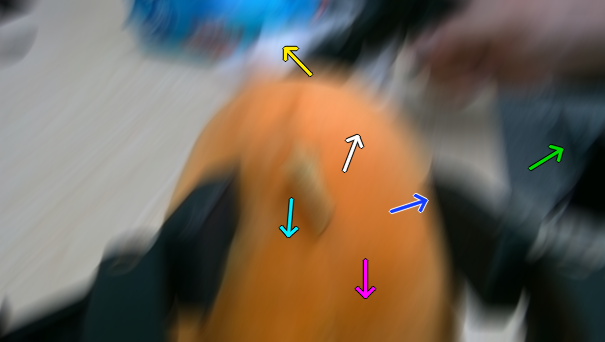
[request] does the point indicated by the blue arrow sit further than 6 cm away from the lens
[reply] yes
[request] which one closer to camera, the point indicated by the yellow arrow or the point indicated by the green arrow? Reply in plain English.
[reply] It's the point indicated by the yellow arrow.
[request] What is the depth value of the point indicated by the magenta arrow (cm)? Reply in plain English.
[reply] That's 6.9 cm.
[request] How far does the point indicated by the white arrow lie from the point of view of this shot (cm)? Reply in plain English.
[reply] Roughly 8.1 cm.
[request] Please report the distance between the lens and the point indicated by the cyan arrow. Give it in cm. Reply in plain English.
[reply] Approximately 7.5 cm.
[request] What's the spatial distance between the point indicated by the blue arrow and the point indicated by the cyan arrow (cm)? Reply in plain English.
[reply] 3.9 cm or so.
